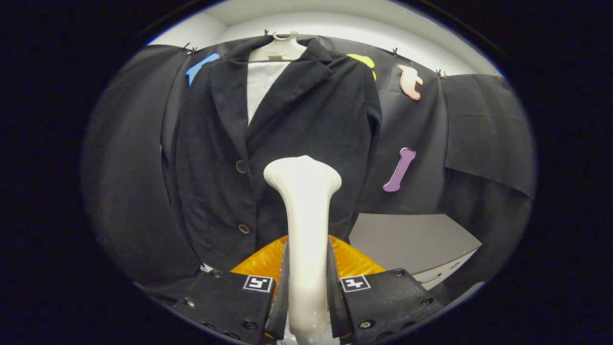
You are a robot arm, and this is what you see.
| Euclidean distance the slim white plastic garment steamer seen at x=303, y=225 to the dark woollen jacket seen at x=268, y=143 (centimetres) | 15.8 |
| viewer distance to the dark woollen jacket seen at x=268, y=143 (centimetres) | 22.6 |
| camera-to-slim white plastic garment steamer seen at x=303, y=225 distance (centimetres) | 12.1 |
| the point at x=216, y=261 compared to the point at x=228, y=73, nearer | point at x=228, y=73 |
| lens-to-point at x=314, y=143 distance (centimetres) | 23.3 |
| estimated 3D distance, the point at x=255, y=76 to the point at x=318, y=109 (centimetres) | 13.8 |
